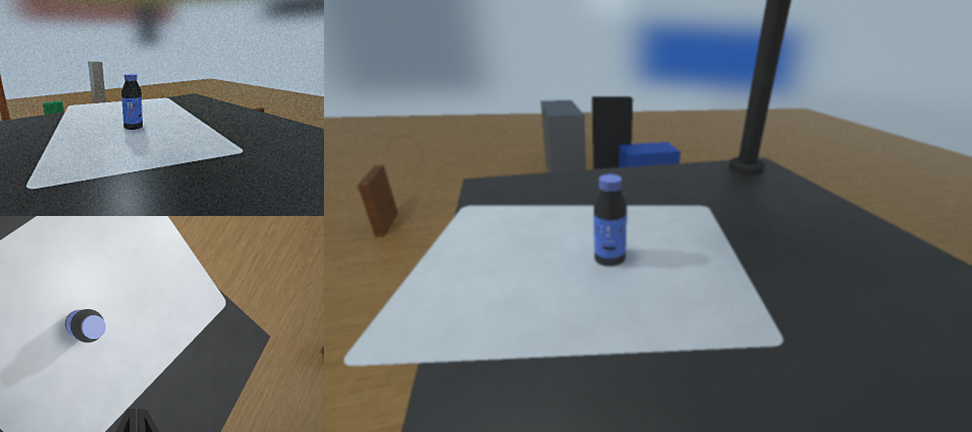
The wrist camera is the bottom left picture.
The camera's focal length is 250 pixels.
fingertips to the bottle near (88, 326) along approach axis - 20.7 cm
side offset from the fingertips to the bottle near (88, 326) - left by 5.7 cm
